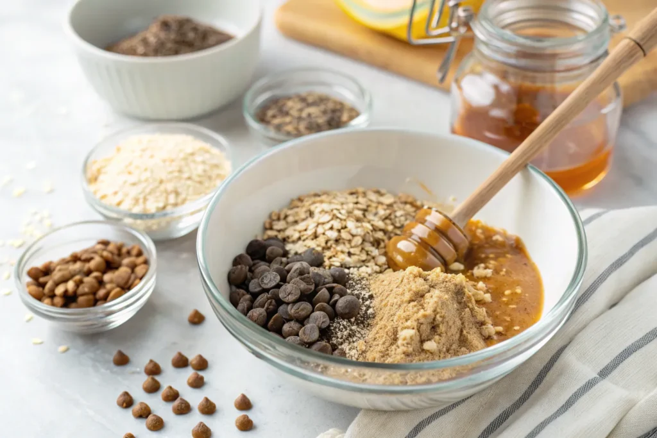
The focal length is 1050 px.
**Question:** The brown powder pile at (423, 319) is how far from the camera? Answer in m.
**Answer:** 0.561 m

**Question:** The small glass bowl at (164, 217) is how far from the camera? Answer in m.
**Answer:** 0.690 m

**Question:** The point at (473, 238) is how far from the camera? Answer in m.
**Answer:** 0.665 m

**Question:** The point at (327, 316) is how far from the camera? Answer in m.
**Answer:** 0.579 m

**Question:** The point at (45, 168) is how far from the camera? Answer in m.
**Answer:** 0.783 m

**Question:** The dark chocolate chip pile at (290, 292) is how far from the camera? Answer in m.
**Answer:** 0.589 m

